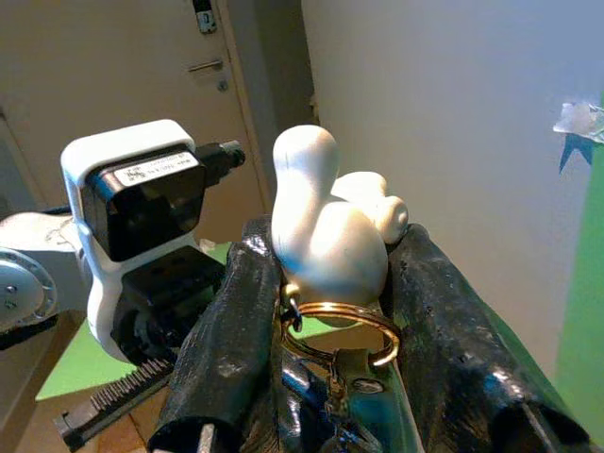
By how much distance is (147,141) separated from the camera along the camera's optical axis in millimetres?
145

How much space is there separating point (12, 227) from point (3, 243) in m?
0.01

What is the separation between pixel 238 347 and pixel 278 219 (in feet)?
0.09

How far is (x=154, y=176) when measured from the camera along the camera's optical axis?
0.14 m

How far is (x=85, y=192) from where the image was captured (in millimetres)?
138

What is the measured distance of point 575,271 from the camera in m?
0.30

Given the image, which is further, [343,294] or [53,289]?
[53,289]

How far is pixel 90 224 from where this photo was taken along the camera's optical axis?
0.487 feet

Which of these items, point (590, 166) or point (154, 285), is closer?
point (154, 285)

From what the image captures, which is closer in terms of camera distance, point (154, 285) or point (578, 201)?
point (154, 285)

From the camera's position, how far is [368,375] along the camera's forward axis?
8.4 cm

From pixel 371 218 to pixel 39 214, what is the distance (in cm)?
24.1

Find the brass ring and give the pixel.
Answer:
[333, 331]

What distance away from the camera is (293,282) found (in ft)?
0.25

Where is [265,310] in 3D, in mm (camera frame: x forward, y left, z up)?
(65, 6, -15)

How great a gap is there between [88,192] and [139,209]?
18mm

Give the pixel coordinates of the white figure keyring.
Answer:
[326,230]

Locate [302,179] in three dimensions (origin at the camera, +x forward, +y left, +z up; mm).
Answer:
(79, 0, 9)

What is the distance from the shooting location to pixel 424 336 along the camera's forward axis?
65 millimetres
